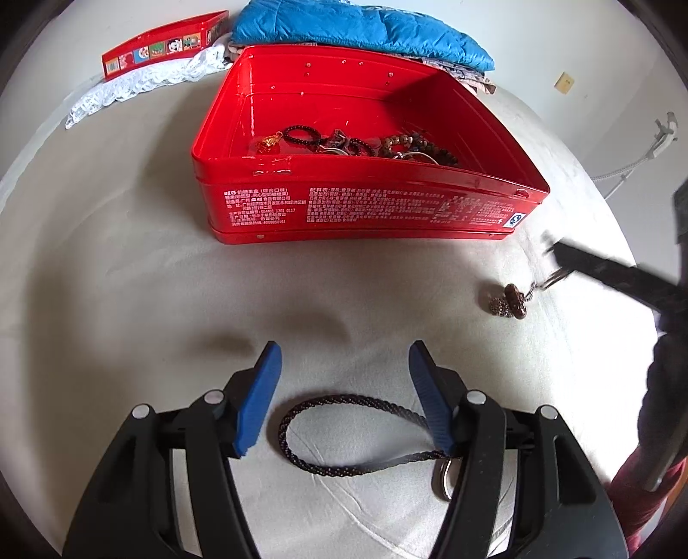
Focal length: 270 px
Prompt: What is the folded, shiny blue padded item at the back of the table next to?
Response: A red metal box

Prompt: Camera distance of the spot at (184,121) (cm)? Format: JSON
Response: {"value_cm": 20.5}

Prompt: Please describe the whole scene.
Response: An open red metal box with bracelet-like items and trinkets inside stands on a table with a pale cover, with folded fabric behind it. A black braided loop with a metal ring lies near a black gripper with blue pads. On the right, a second black tool is at a small brown trinket with a metal ring.

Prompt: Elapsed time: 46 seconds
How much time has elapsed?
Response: 46 seconds

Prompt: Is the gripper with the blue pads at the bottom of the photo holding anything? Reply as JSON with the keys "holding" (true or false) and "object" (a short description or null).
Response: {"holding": false, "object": null}

